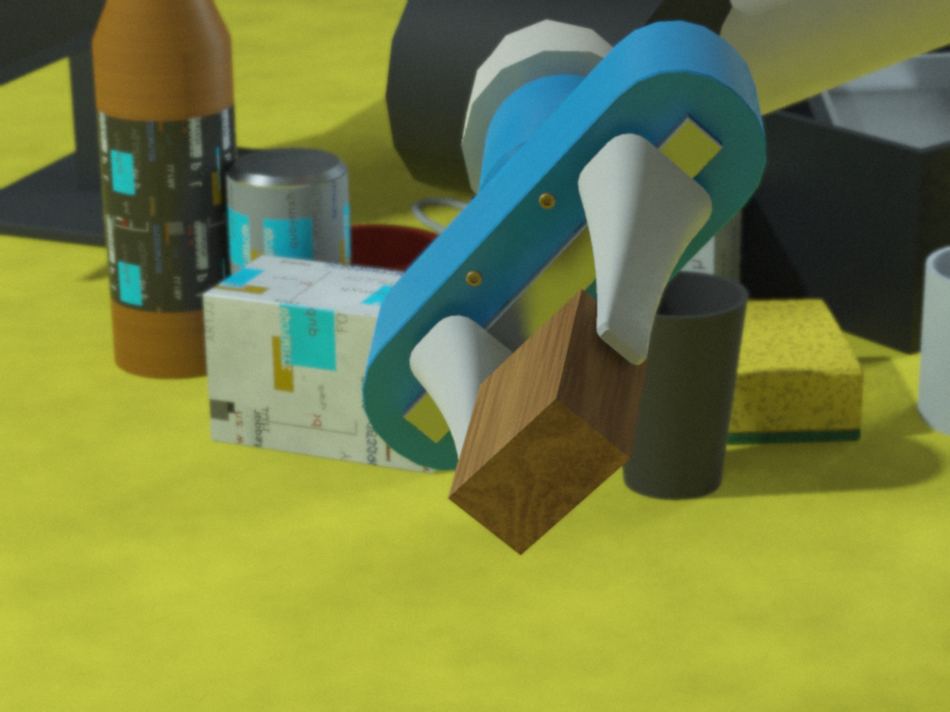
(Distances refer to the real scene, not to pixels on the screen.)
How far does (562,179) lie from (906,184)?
64.9 cm

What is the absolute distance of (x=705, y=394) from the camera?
114.8 cm

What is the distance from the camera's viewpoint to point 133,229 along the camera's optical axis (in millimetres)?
1304

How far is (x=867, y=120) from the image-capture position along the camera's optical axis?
1556 mm

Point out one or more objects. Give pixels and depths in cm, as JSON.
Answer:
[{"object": "sponge", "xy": [795, 377], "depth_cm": 122.3}]

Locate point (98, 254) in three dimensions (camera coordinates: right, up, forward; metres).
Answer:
(-0.245, 0.066, 1.541)

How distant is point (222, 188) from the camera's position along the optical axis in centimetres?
130.8

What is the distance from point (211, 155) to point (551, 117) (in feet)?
1.853

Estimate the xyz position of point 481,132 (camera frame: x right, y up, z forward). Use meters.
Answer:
(0.002, 0.079, 0.839)

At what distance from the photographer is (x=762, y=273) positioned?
1.434 m

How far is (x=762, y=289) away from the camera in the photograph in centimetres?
143.7

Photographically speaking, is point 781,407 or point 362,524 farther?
point 781,407

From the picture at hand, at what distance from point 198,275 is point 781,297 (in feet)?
1.168

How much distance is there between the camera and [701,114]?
704 millimetres

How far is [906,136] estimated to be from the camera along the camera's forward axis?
5.031 ft

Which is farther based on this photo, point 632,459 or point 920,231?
point 920,231

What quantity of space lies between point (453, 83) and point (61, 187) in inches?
32.28

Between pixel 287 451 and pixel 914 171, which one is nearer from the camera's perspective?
pixel 287 451
